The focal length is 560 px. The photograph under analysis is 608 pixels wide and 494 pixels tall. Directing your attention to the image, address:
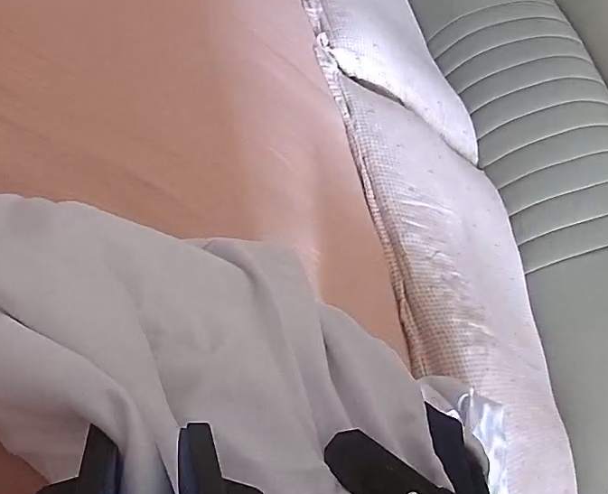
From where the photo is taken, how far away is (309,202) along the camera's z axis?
1.586 ft

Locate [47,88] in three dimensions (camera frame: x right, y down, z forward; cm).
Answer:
(-12.8, -8.5, 26.2)

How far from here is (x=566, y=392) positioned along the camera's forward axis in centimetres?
81.6

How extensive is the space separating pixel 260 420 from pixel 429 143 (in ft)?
2.08

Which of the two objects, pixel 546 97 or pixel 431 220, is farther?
pixel 546 97

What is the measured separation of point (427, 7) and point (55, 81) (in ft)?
3.44

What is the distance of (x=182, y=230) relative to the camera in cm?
31.6

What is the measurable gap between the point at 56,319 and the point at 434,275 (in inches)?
20.02

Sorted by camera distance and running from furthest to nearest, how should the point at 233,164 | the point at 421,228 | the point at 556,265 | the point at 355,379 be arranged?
1. the point at 556,265
2. the point at 421,228
3. the point at 233,164
4. the point at 355,379

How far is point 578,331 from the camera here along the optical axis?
2.738 ft

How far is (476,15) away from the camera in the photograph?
3.499 feet

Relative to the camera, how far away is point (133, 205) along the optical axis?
0.29 meters

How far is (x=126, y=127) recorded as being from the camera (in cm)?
30.6

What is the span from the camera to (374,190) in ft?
2.06

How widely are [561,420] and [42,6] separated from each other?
0.82 metres

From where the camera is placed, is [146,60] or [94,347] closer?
[94,347]

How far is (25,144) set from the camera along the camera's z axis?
0.24m

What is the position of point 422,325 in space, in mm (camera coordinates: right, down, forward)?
(123, 76, 564)

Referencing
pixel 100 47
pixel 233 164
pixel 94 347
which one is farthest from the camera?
pixel 233 164

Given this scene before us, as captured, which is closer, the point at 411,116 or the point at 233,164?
the point at 233,164

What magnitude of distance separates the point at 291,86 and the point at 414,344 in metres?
0.28

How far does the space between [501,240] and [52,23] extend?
718mm

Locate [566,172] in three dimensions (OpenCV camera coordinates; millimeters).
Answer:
(468, -134, 908)
